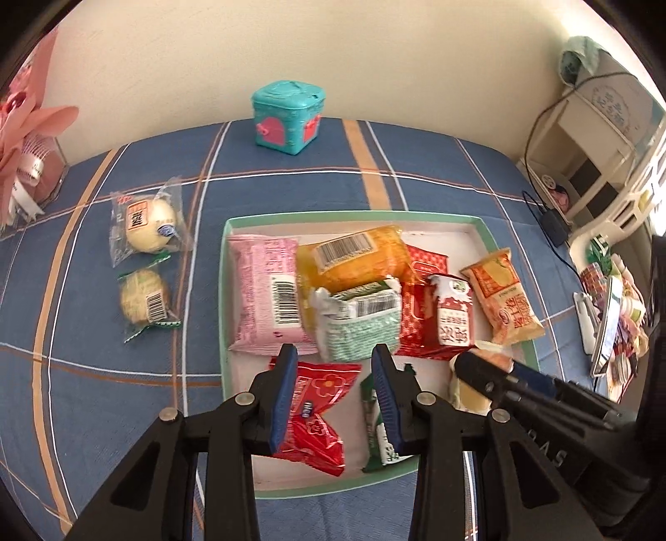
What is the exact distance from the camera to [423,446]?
0.062 meters

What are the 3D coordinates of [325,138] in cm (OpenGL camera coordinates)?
(-1.0, 21.8, -33.6)

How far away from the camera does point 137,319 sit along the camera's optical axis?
172 millimetres

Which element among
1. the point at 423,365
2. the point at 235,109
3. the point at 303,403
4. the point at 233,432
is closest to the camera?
the point at 233,432

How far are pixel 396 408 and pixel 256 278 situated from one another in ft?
0.449

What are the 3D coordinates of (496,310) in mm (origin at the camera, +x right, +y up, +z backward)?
(164, -25, -216)

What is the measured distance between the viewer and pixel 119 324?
0.591 feet

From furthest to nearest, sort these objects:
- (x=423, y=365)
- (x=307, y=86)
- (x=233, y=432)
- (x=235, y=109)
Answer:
(x=235, y=109), (x=307, y=86), (x=423, y=365), (x=233, y=432)

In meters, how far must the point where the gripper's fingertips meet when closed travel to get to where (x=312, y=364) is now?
0.052

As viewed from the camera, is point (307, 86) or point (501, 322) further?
point (307, 86)

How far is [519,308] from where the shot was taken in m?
0.205

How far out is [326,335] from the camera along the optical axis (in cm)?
17.7

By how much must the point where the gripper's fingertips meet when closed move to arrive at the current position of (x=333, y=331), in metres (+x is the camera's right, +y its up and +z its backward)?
(0.001, 0.004, -0.042)

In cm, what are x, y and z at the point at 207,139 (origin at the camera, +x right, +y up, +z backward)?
(-18.7, 22.1, -30.6)

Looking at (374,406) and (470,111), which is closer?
(374,406)

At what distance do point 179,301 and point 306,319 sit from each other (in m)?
0.120

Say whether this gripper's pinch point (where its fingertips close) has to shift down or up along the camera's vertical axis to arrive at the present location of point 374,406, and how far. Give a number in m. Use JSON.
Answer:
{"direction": "down", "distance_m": 0.058}

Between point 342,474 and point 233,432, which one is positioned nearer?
point 233,432

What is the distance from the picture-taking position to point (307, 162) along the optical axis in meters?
0.301

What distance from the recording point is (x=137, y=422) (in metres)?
0.149

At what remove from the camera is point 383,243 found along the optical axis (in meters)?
0.203

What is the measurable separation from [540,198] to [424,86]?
12.31 inches

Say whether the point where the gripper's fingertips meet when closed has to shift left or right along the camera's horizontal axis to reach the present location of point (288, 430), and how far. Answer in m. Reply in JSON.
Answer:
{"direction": "left", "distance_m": 0.026}

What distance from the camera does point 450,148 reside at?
15.49 inches

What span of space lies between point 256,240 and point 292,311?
6.5cm

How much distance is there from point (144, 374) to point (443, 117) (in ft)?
2.048

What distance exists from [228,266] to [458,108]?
1.725ft
